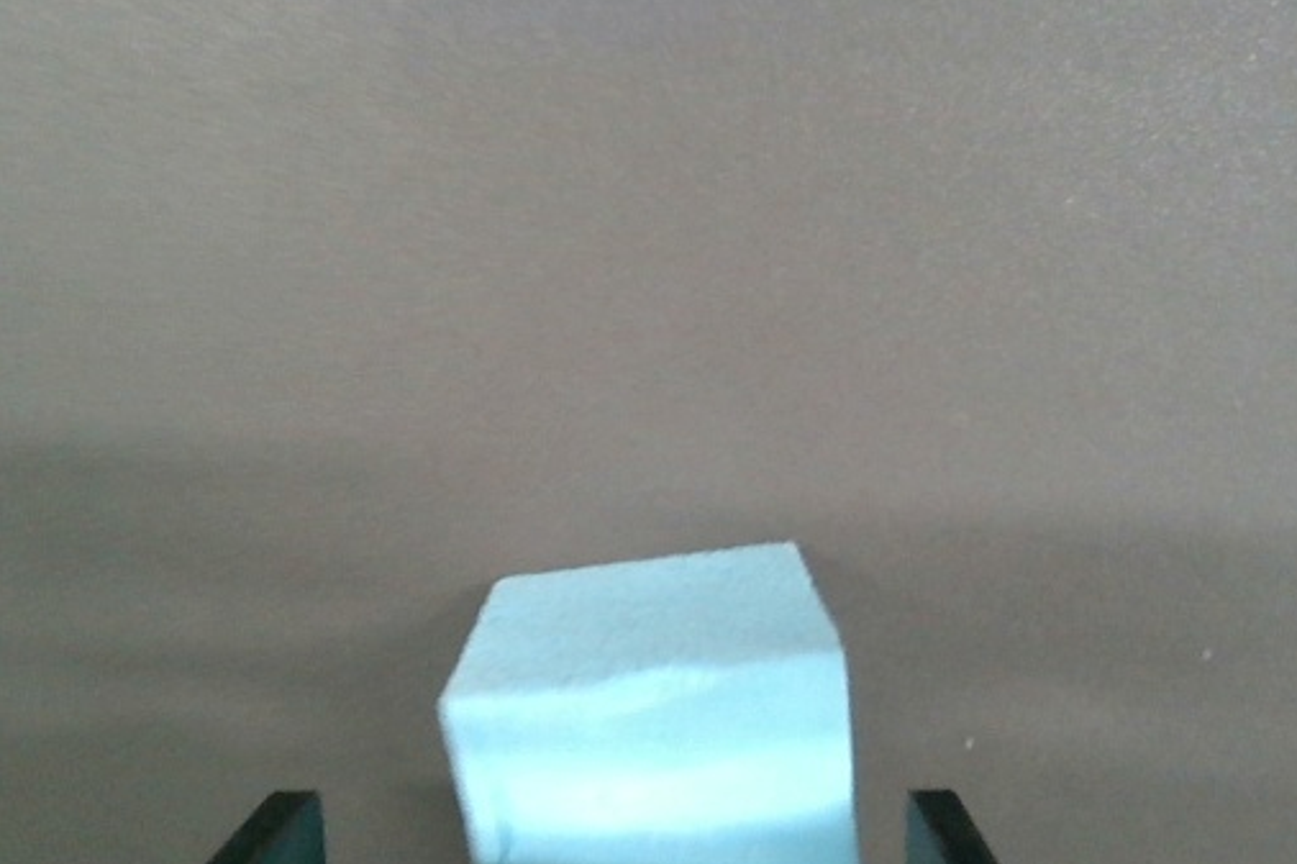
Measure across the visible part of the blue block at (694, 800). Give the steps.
True size ≈ 5.4 cm
Edge pixels: (468, 831), (852, 780)
Apparent size = √((852 − 468)² + (831 − 780)²) = 387 px
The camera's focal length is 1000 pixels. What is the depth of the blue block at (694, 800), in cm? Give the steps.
Depth = focal length × true size ÷ apparent size = 1000 × 5.4 ÷ 387 = 14.0 cm
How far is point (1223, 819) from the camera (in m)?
0.212
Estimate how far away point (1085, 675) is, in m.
0.204
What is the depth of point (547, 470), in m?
0.191
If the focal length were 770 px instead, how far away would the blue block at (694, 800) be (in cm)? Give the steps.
Depth = focal length × true size ÷ apparent size = 770 × 5.4 ÷ 387 = 10.7 cm
